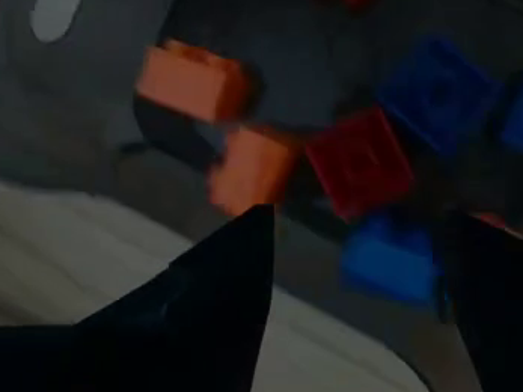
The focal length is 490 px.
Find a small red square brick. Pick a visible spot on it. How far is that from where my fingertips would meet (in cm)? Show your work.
Where the fingertips would meet: at (363, 222), depth ≈ 10.9 cm
Small red square brick: at (360, 160), depth ≈ 18.1 cm
Forward = object depth - fingertip depth = 18.1 - 10.9 = 7.2 cm
Right of the fingertips ≈ 0.6 cm
Down from the fingertips ≈ -1.1 cm
Distance = sqrt(forward^2 + right^2 + down^2) = sqrt(7.2^2 + 0.6^2 + (-1.1)^2) = 7.3 cm
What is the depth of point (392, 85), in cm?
18.0
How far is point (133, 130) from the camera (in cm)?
22.5
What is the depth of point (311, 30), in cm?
20.8
